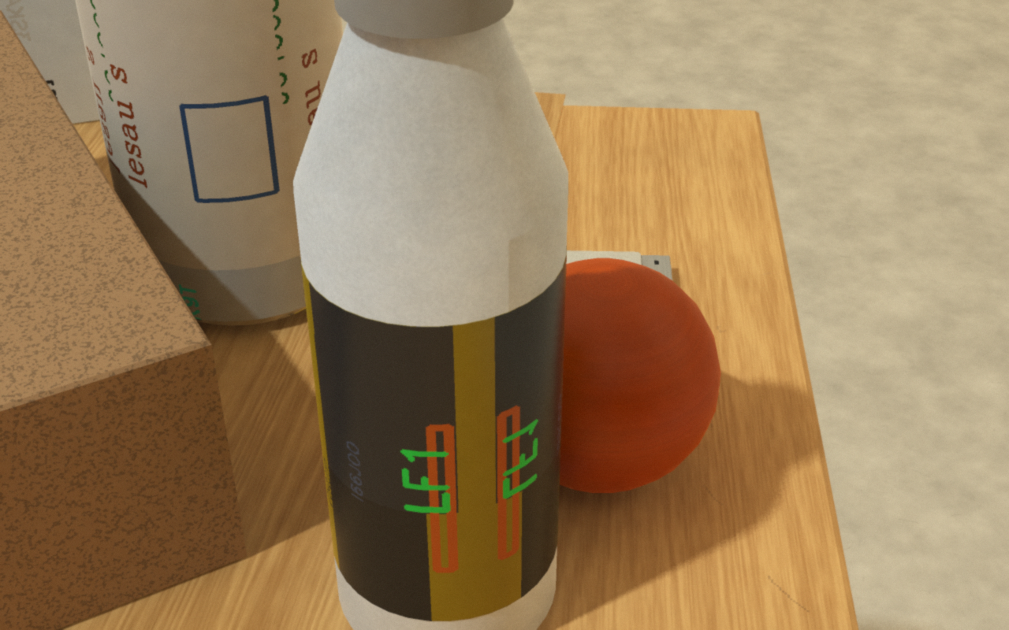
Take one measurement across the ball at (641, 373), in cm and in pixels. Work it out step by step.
Real span ~ 5.2 cm
Endpoints: (638, 487), (645, 266)
Span in the image = sqrt((645 - 638)**2 + (487 - 266)**2) = 221 px
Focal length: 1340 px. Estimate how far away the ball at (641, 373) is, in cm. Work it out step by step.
Depth = focal length * real span / span in the image = 1340 * 5.2 / 221 = 31.5 cm
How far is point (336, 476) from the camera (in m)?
0.270
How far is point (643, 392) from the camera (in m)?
0.298
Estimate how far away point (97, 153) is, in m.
0.467
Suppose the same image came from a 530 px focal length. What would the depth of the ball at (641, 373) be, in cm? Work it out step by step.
Depth = focal length * real span / span in the image = 530 * 5.2 / 221 = 12.5 cm
